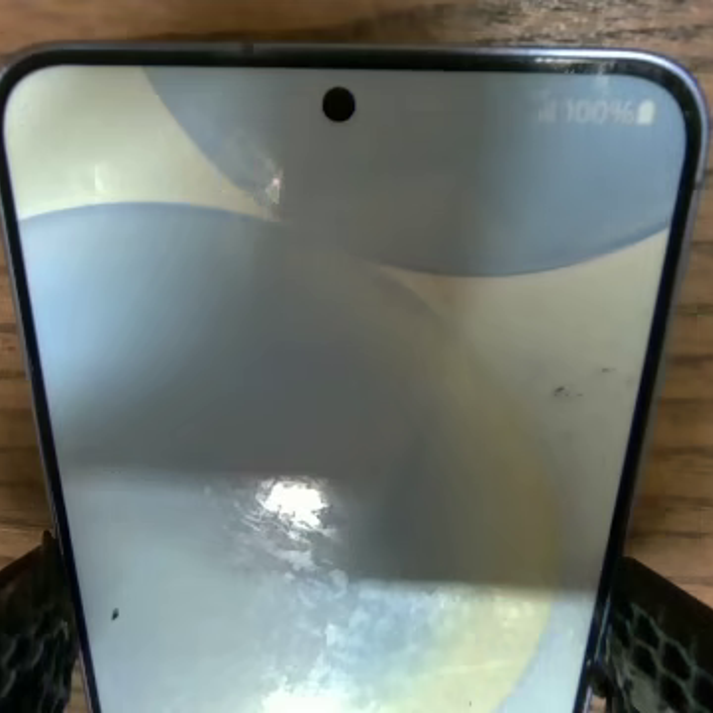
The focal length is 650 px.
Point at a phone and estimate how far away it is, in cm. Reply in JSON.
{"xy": [345, 238], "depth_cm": 7.4}
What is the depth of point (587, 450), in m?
0.082
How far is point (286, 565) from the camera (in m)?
0.089
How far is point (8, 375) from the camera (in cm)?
9.5
